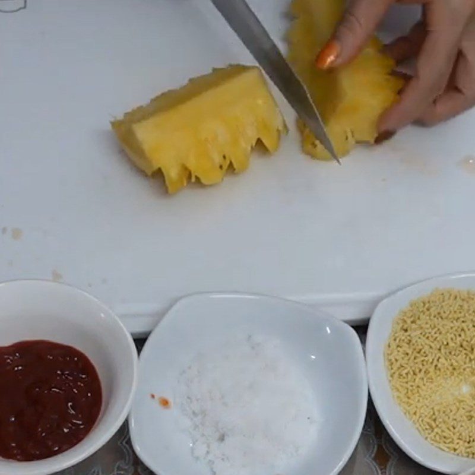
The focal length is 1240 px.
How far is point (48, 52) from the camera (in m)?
0.721
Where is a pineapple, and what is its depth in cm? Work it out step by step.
Position in the image: (203, 127)
Edges: (127, 152), (275, 103)
Apparent size = √((275 - 127)² + (152 - 103)²) = 156 px
True size ≈ 8.5 cm
Distance from the camera = focal length × true size / apparent size = 1240 × 8.5 / 156 = 67.6 cm
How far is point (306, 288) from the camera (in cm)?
65.6
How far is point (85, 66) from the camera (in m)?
0.718
